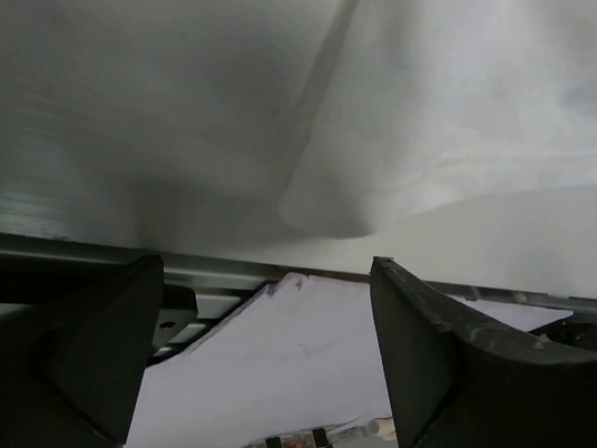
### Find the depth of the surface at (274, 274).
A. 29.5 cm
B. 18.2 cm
B.

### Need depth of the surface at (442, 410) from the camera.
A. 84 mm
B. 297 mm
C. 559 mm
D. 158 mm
A.

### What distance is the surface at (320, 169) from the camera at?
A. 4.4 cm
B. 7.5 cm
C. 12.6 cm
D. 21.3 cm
C.

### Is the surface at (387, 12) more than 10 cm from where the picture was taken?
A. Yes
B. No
B.

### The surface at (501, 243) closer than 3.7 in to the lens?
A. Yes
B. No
B.

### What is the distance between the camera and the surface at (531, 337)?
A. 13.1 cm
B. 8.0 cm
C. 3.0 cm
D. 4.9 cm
B.

